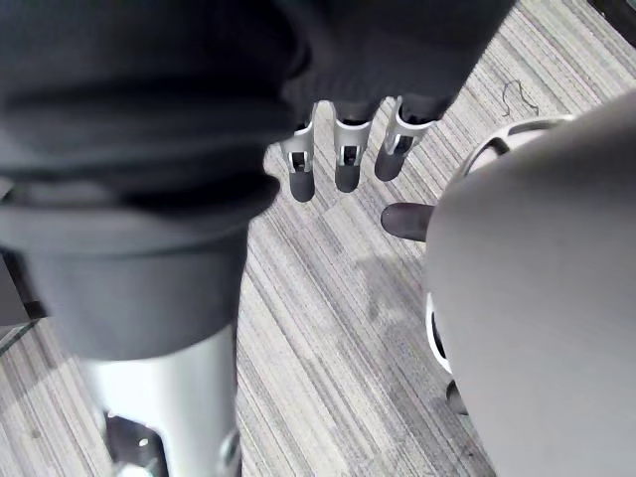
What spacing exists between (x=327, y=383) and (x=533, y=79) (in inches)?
30.26

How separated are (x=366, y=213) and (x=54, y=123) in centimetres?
62.1

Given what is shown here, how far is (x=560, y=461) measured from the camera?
0.360 feet

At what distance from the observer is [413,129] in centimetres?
13.1

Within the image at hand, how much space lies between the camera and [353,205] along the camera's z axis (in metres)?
0.65

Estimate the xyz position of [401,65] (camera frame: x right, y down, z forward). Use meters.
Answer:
(0.023, -0.046, 0.074)

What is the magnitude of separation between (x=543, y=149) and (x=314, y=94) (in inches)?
3.93

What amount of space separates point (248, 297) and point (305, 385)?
23.5cm

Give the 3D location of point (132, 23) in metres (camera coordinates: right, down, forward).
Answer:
(-0.025, -0.032, 0.042)

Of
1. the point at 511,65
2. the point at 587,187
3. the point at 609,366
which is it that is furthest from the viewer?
the point at 511,65

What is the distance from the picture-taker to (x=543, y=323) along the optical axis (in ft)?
0.32

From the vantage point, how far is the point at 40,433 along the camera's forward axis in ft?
2.61

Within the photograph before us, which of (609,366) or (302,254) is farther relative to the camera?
(302,254)

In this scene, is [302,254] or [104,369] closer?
[104,369]

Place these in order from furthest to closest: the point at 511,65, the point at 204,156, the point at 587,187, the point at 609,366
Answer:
1. the point at 511,65
2. the point at 587,187
3. the point at 609,366
4. the point at 204,156

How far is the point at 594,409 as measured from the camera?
84 mm

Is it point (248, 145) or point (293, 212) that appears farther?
point (293, 212)

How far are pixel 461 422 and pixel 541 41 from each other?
2.599 feet

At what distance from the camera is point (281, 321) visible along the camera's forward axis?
686mm

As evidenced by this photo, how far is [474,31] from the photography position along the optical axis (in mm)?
68

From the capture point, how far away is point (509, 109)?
0.62m

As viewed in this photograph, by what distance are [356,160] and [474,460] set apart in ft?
2.25

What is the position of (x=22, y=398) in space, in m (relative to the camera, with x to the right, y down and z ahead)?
(-0.799, 0.413, 0.816)
